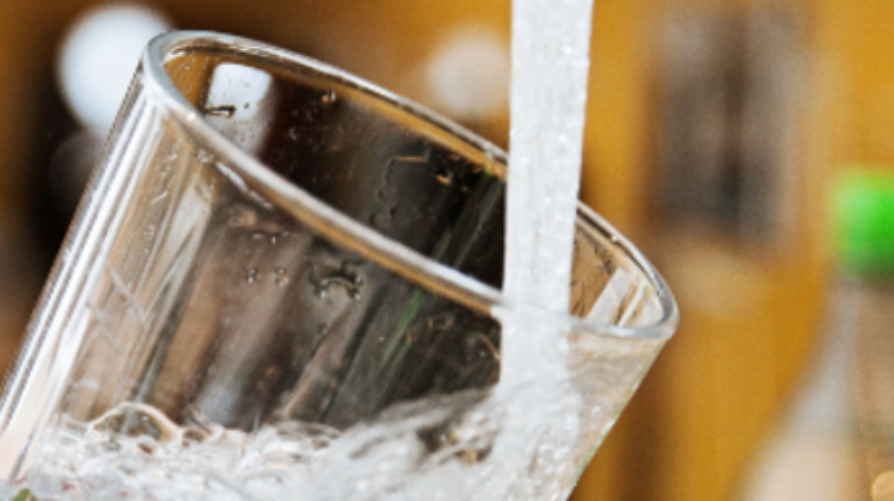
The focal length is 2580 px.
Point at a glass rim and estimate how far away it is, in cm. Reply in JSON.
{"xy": [363, 229], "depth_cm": 33.5}
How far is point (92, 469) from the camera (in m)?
0.360
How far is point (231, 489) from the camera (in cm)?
35.0
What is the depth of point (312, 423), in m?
0.345
